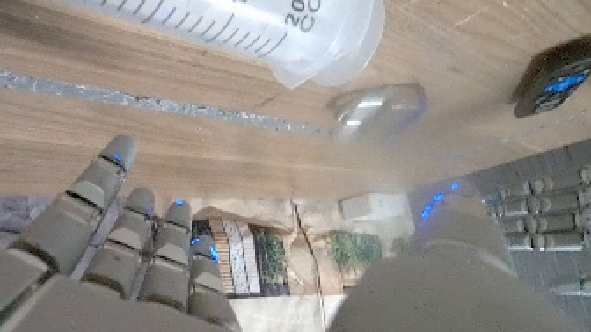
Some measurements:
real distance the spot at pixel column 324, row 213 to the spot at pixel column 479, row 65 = 52.4cm
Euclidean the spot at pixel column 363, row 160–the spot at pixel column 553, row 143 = 37.0cm
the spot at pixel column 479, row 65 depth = 40.1cm
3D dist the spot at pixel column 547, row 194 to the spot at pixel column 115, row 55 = 46.1cm
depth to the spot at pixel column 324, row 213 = 88.6cm
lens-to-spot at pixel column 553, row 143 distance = 80.8cm
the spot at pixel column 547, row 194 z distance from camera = 49.5cm
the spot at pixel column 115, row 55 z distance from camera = 23.4cm
